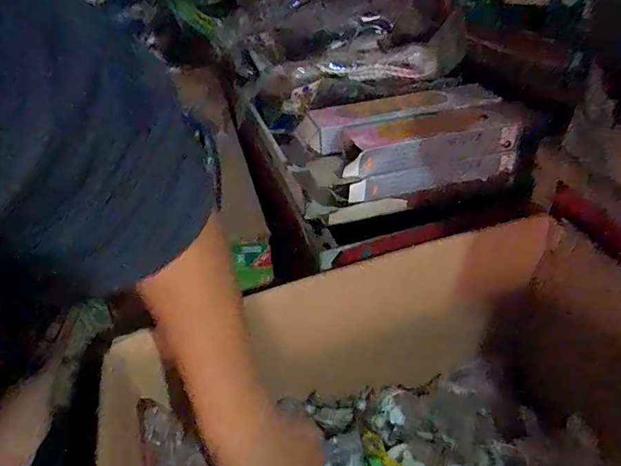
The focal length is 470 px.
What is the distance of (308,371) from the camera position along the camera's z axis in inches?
21.06

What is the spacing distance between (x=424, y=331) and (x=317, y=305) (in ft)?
0.394

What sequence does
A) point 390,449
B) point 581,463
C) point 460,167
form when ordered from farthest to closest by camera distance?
point 460,167 > point 390,449 > point 581,463

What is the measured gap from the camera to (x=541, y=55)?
1.822 ft

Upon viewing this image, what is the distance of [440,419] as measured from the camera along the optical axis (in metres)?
0.476

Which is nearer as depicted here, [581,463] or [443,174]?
[581,463]

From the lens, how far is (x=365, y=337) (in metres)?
0.523

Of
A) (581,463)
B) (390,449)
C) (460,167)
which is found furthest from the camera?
(460,167)

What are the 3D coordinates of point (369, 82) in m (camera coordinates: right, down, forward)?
(0.074, -0.186, 0.584)

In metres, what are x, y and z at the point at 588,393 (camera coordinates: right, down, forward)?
(0.253, 0.146, 0.425)

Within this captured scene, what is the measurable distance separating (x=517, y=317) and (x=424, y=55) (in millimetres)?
330

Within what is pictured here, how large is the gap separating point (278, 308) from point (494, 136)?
11.98 inches

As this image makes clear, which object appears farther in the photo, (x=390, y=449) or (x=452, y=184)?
(x=452, y=184)

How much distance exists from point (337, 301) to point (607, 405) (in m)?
0.268

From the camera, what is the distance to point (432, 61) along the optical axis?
0.583 m

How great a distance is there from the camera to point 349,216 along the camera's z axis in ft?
1.624

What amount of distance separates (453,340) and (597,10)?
369 millimetres

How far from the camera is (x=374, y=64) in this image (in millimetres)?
600

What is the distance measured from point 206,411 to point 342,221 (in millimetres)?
243

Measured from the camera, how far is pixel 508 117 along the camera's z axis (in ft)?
1.744

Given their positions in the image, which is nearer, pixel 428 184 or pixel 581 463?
pixel 581 463

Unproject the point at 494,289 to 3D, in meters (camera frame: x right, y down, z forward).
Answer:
(0.185, 0.057, 0.470)

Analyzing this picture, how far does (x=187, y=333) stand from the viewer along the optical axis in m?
0.314
